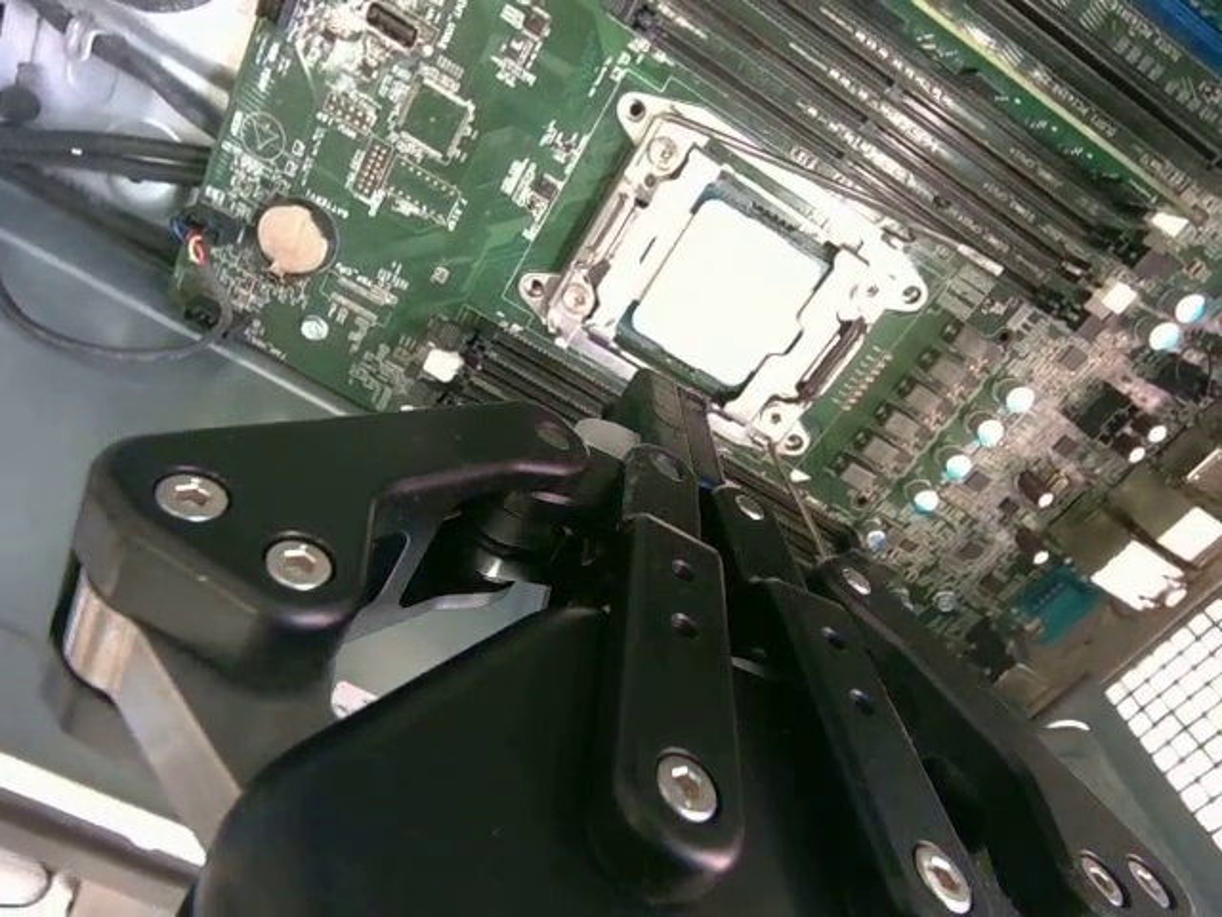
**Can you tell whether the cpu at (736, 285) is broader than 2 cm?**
Yes

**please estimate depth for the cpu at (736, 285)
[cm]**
21.5 cm

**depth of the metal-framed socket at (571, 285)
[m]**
0.220 m

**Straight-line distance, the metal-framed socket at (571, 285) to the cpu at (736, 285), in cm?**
4.7 cm

